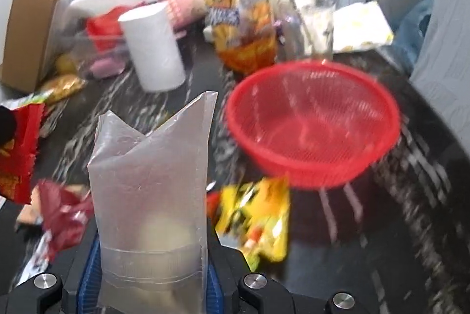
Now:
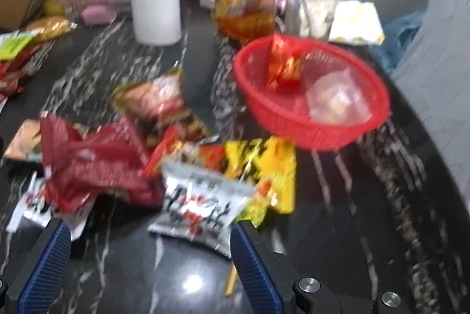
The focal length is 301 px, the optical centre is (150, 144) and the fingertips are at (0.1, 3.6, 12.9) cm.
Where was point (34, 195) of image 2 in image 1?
[40, 256]
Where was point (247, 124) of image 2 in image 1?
[248, 165]
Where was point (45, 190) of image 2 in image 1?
[47, 253]
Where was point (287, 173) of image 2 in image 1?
[282, 216]
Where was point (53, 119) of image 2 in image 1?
[50, 187]
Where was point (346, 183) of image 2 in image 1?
[356, 212]
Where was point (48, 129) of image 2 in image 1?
[44, 195]
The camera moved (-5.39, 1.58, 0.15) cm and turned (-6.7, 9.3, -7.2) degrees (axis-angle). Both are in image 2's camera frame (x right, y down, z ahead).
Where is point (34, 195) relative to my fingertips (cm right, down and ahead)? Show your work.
Match in image 1: (40, 256)
Lens distortion: too large to triangulate
Estimated depth ≈ 23.4 cm
Right of the camera ≈ -9.6 cm
Down from the camera ≈ 4.2 cm
From the fingertips = (right, down, depth) - fingertips = (-9.6, 4.2, 23.4) - (0.1, 3.6, 12.9) = (-9.7, 0.6, 10.5) cm
Between the fingers? no
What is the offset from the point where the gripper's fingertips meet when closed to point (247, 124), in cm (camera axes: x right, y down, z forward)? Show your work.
Match in image 1: (248, 165)
Lens distortion: small
Corrected for the turn = (248, 165) rotated by (6.7, -9.3, 7.2) degrees = (195, 138)
Shift in x = 195 - 247 = -52 px
Pixels from centre = 195 - 150 = 45 px
Depth = (focal length × move right - pixels from centre × move ahead) / shift = (301 × (-5.39) - 45 × 0.15) / (-52) = (-1622.39 - 6.75) / (-52) = -1629.14 / (-52) = 31.3 cm
Right of the camera ≈ 10.5 cm
Down from the camera ≈ -2.1 cm
From the fingertips = (right, down, depth) - fingertips = (10.5, -2.1, 31.3) - (0.1, 3.6, 12.9) = (10.4, -5.7, 18.4) cm
Between the fingers? no
